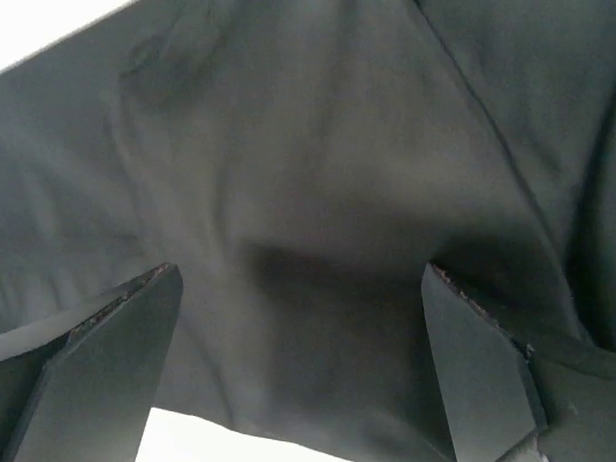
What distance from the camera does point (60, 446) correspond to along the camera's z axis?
0.273ft

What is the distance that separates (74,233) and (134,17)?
0.125 metres

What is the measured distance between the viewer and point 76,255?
0.840 ft

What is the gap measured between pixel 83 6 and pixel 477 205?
7.47 inches

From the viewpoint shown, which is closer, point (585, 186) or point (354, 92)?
point (585, 186)

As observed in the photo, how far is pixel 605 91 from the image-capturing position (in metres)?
0.108

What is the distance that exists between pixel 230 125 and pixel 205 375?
0.124 metres

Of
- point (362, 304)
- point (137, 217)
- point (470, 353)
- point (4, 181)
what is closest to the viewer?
point (470, 353)

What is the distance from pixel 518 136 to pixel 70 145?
0.209m

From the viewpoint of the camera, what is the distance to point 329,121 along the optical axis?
0.150m

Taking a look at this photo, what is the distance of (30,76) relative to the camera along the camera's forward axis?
0.231 meters

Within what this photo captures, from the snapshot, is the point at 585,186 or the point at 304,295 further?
the point at 304,295

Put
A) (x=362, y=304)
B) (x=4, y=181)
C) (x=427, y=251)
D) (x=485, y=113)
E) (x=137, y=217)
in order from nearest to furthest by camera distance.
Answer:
(x=485, y=113)
(x=427, y=251)
(x=362, y=304)
(x=137, y=217)
(x=4, y=181)

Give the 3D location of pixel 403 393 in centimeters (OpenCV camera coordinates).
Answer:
(3.5, 6.0, 16.6)

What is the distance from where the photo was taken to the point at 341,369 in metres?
0.179

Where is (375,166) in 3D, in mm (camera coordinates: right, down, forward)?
(22, -21, 144)

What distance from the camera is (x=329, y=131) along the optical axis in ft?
0.494

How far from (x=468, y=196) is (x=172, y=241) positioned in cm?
13.5

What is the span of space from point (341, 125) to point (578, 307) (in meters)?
0.090

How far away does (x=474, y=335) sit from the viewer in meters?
0.101

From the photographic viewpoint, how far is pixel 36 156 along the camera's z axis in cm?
24.7

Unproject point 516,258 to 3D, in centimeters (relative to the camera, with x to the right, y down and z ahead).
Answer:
(6.1, 0.8, 13.0)
